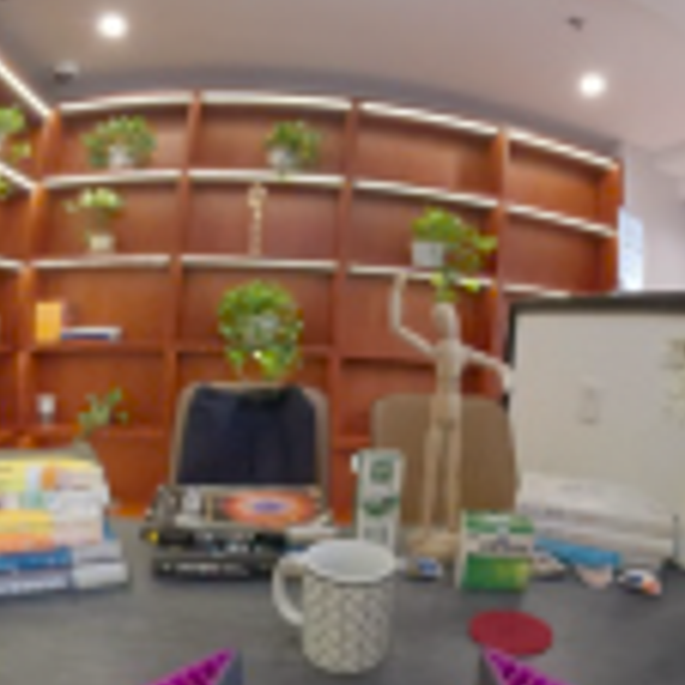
Input: Need to know the nearer one: the spot at pixel [209, 324] or the spot at pixel [554, 336].
Output: The spot at pixel [554, 336]
Input: Report the depth value at the spot at pixel [384, 403]. Say it as you would aloud.
Output: One hundred twenty-eight centimetres
Input: Is the distance from the camera to the spot at pixel [93, 45] smaller than the distance from the camera to the spot at pixel [481, 106]?
Output: Yes
